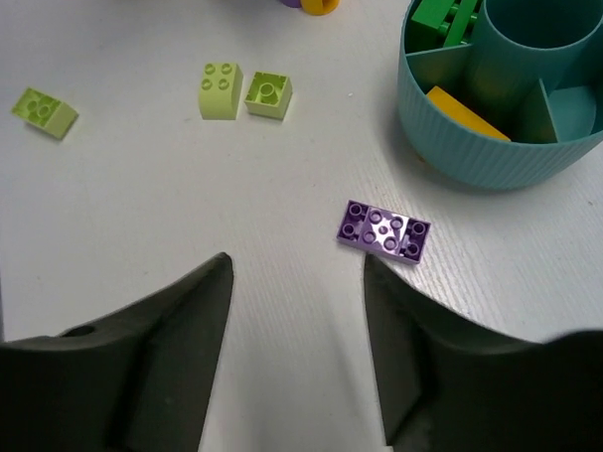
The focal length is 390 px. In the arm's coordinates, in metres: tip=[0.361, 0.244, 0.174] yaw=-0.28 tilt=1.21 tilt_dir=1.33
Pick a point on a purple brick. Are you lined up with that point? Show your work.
Purple brick: at (376, 230)
Going straight down, the gripper lands at: (329, 305)
Error right in the image: about 0.037 m
Error up in the image: about 0.052 m
Image right, in the arm's axes = (cos(yaw), sin(yaw)) = (cos(-0.28), sin(-0.28)) = (0.961, -0.276)
Image up, in the arm's axes = (-sin(yaw), cos(yaw)) = (0.276, 0.961)
Move = error right * image right + error up * image up = 0.037 * (0.961, -0.276) + 0.052 * (0.276, 0.961) = (0.050, 0.040) m
Goal = tip + move = (0.361, 0.244) + (0.050, 0.040) = (0.411, 0.284) m
Distance to move = sqrt(0.050^2 + 0.040^2) = 0.064 m
Lined up (within 0.02 m)? 0.064 >= 0.02, so no
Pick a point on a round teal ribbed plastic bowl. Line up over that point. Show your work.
Round teal ribbed plastic bowl: at (476, 159)
Going straight down, the gripper lands at: (329, 305)
Error right in the image: about 0.099 m
Error up in the image: about 0.083 m
Image right, in the arm's axes = (cos(yaw), sin(yaw)) = (cos(-0.28), sin(-0.28)) = (0.961, -0.276)
Image up, in the arm's axes = (-sin(yaw), cos(yaw)) = (0.276, 0.961)
Move = error right * image right + error up * image up = 0.099 * (0.961, -0.276) + 0.083 * (0.276, 0.961) = (0.118, 0.052) m
Goal = tip + move = (0.361, 0.244) + (0.118, 0.052) = (0.479, 0.296) m
Distance to move = sqrt(0.118^2 + 0.052^2) = 0.129 m
Already lined up (within 0.02 m)? 0.129 >= 0.02, so no
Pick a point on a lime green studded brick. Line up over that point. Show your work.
Lime green studded brick: at (41, 109)
Going straight down, the gripper lands at: (329, 305)
Error right in the image: about -0.274 m
Error up in the image: about 0.182 m
Image right, in the arm's axes = (cos(yaw), sin(yaw)) = (cos(-0.28), sin(-0.28)) = (0.961, -0.276)
Image up, in the arm's axes = (-sin(yaw), cos(yaw)) = (0.276, 0.961)
Move = error right * image right + error up * image up = -0.274 * (0.961, -0.276) + 0.182 * (0.276, 0.961) = (-0.213, 0.251) m
Goal = tip + move = (0.361, 0.244) + (-0.213, 0.251) = (0.148, 0.495) m
Distance to move = sqrt((-0.213)^2 + 0.251^2) = 0.329 m
Already lined up (within 0.02 m)? 0.329 >= 0.02, so no
